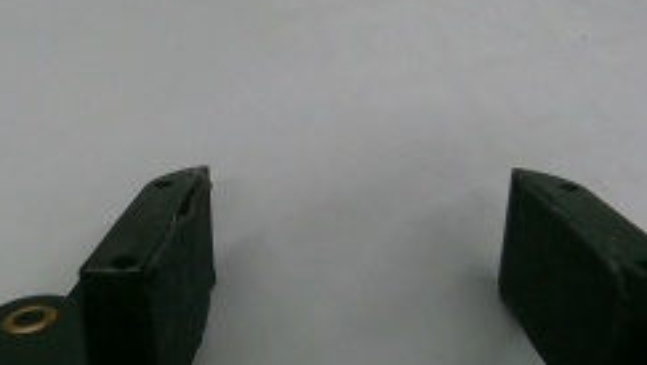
**Question:** Let me know the depth of the spot at [118, 299]. Answer in centimeters. A rough figure will do. Digits only.
**Answer:** 7

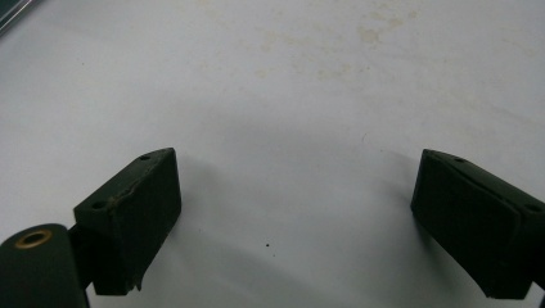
**Question:** Let me know the depth of the spot at [458, 31]. Answer in centimeters. A rough figure will do. Digits only.
**Answer:** 17

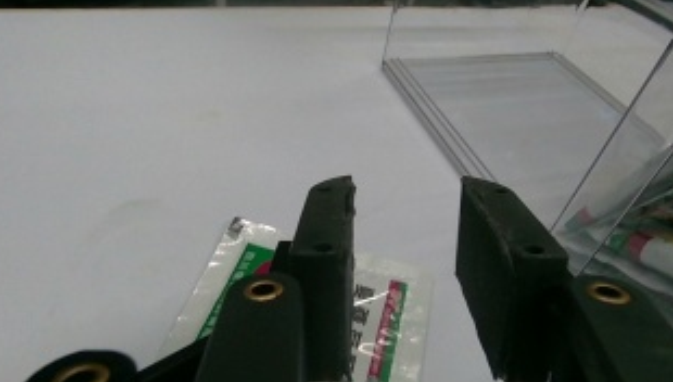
**Question:** Let me know the depth of the spot at [535, 287]. Answer in centimeters. A rough figure will do. Digits only.
**Answer:** 7

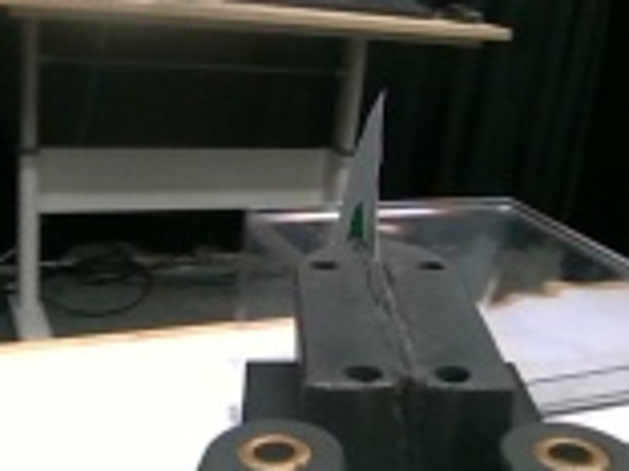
**Question:** Let me know the depth of the spot at [66, 74]. Answer in centimeters. A rough figure will do. Digits only.
**Answer:** 188

